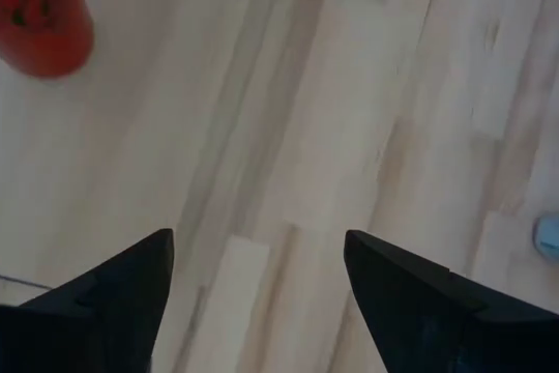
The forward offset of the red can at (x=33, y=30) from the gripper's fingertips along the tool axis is 8.9 cm.
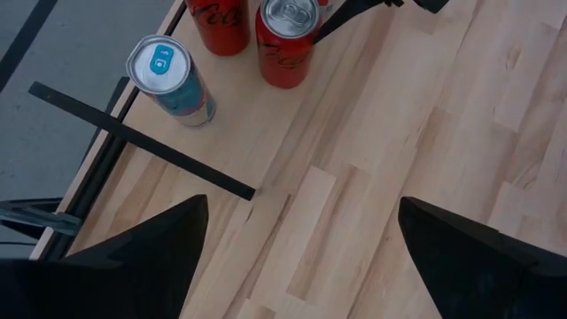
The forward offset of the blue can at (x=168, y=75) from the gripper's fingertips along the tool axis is 15.2 cm.
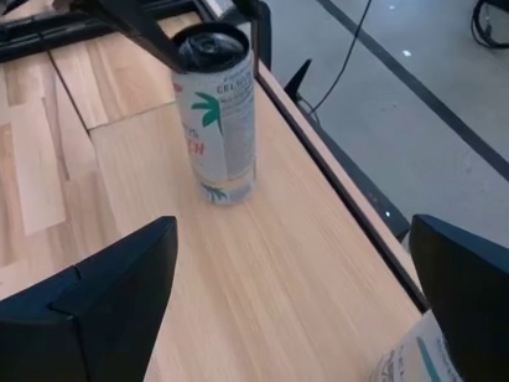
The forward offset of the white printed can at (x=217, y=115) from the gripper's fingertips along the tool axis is 17.5 cm.
